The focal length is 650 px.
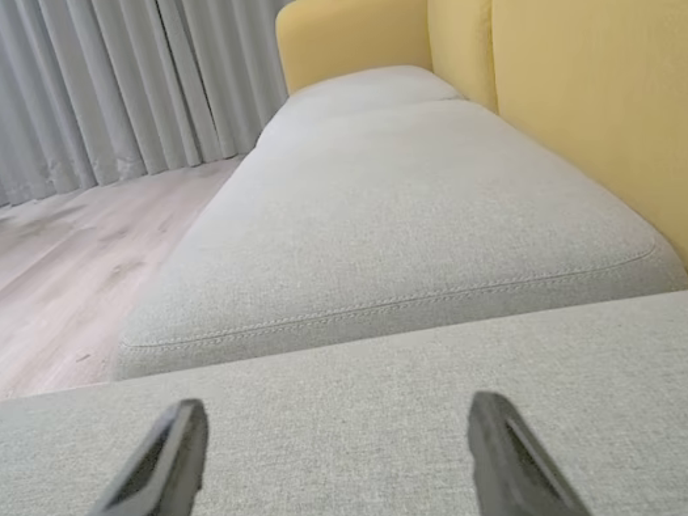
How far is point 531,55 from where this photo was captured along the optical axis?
1.167 metres

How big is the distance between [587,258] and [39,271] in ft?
6.735

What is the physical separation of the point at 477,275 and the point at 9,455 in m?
0.394

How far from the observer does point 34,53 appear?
352.7 cm

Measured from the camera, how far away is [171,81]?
11.718ft

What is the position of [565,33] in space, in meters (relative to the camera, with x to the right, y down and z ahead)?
(0.307, -0.307, 0.966)

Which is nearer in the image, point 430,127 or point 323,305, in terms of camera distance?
point 323,305

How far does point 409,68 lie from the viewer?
2.485 metres

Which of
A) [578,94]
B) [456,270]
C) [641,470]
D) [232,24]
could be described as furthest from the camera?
[232,24]

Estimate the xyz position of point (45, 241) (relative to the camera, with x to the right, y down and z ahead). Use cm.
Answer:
(-120.4, -6.4, 262.1)

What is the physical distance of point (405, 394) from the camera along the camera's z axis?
33.3 cm

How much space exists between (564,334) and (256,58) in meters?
3.390

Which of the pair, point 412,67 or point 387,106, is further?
point 412,67

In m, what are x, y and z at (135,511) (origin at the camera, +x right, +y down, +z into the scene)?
(-0.026, 0.031, 0.076)

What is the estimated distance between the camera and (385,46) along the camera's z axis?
8.810ft

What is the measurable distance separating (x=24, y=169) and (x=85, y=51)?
0.744 m

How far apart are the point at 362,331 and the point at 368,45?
230.2 centimetres

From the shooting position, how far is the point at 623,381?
0.309 metres

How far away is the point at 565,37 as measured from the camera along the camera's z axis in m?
0.966

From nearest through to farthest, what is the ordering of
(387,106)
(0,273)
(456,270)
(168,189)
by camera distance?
(456,270), (387,106), (0,273), (168,189)

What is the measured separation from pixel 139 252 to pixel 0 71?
78.17 inches

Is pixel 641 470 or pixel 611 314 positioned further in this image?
pixel 611 314

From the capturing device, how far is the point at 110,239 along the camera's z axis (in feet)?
8.048
